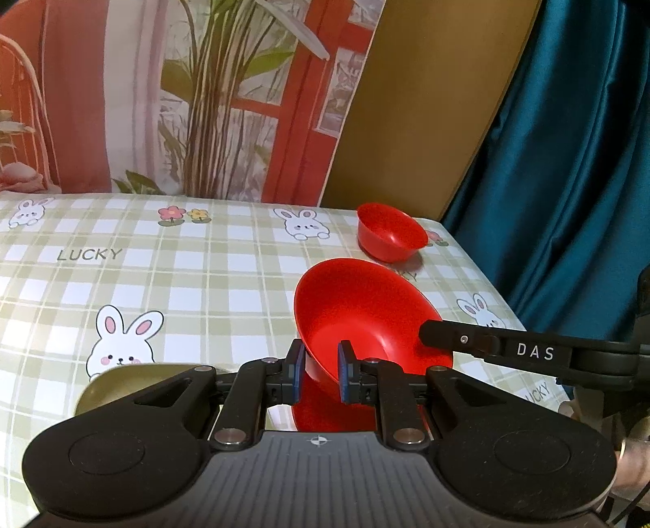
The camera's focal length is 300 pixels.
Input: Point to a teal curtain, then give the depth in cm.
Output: (x=569, y=163), 38.0 cm
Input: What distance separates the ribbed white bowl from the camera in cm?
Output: Ribbed white bowl not visible
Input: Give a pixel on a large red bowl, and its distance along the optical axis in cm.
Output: (x=366, y=313), 19.5 cm
